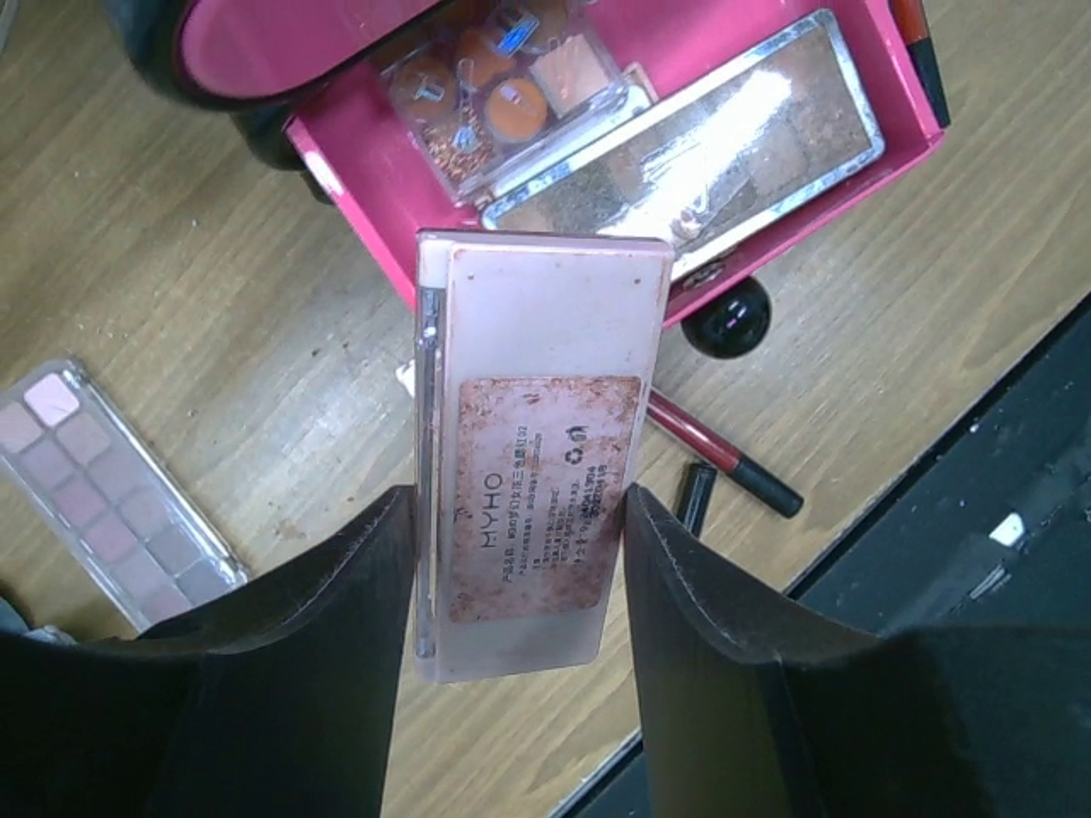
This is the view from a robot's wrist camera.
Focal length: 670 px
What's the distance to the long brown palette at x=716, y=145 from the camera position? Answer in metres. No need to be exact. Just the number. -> 0.21
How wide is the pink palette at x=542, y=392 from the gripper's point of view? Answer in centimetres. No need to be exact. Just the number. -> 4
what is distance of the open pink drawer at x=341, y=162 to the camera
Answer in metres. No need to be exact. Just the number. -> 0.20
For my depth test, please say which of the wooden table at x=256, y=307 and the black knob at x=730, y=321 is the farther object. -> wooden table
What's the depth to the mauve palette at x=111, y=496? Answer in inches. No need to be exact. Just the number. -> 12
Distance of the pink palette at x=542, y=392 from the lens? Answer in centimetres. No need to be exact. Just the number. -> 13
